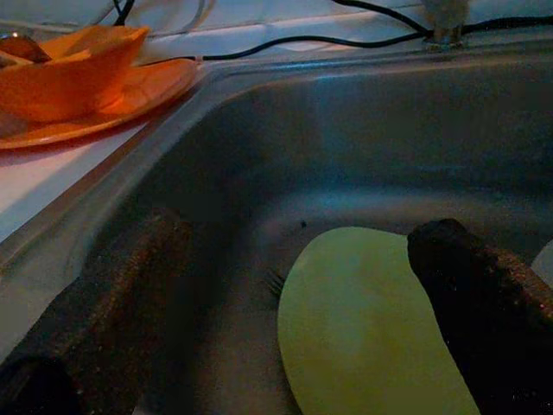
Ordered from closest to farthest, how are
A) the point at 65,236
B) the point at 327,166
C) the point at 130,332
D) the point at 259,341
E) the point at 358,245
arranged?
the point at 130,332 → the point at 65,236 → the point at 259,341 → the point at 358,245 → the point at 327,166

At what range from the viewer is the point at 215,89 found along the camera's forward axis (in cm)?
36.2

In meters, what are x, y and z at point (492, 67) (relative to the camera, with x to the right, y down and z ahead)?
(0.211, -0.128, 0.331)

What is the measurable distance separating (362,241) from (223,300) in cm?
15.1

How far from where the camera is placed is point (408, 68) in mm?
349

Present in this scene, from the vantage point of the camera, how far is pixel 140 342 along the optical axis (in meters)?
0.07

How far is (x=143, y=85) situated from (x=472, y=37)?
36.5 centimetres

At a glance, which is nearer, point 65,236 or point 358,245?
point 65,236

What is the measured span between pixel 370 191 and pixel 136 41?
29.4 cm

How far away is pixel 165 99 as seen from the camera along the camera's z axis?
1.024 ft

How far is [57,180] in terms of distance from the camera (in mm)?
223

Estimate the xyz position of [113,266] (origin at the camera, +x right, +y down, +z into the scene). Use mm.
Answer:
(-32, 13, 69)

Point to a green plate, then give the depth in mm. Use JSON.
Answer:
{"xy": [363, 328], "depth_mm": 279}

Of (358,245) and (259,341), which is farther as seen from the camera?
(358,245)

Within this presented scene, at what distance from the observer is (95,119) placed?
0.31 metres

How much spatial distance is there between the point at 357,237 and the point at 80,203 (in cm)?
26.0

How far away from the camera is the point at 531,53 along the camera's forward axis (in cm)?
32.8

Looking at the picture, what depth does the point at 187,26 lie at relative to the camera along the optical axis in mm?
449
